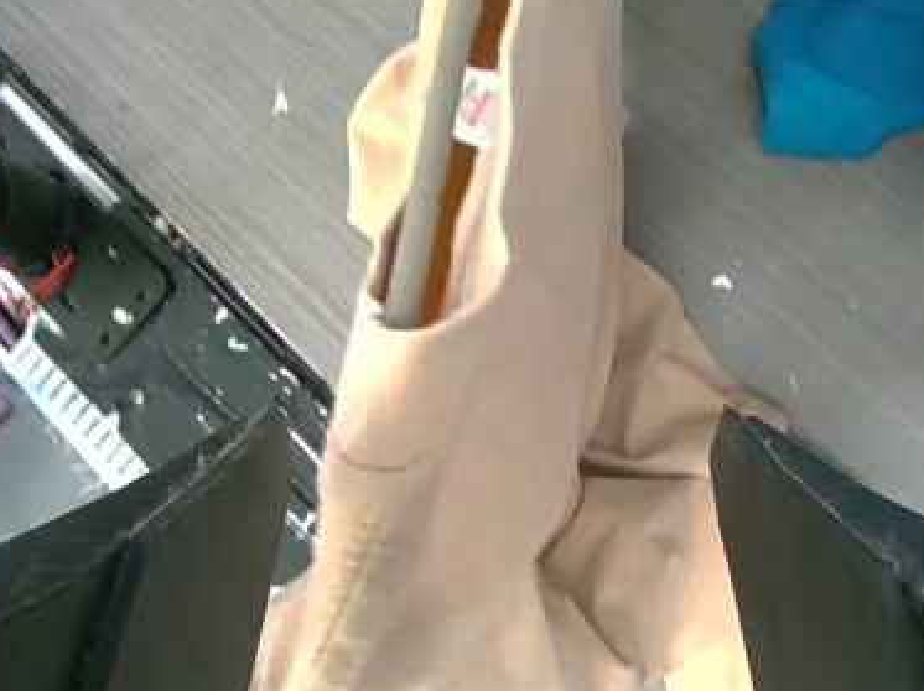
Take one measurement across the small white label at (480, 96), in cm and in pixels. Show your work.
Actual size ≈ 1.5 cm
Opposite edges: (473, 144), (485, 70)
Apparent size = √((485 − 473)² + (144 − 70)²) = 75 px
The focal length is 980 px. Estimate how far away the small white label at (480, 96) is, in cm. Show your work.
Distance = focal length × actual size ÷ apparent size = 980 × 1.5 ÷ 75 = 19.6 cm
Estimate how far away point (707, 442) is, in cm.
50.1
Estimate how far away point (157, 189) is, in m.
0.596
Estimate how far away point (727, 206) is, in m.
0.523
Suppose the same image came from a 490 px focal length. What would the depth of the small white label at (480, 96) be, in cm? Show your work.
Distance = focal length × actual size ÷ apparent size = 490 × 1.5 ÷ 75 = 9.8 cm
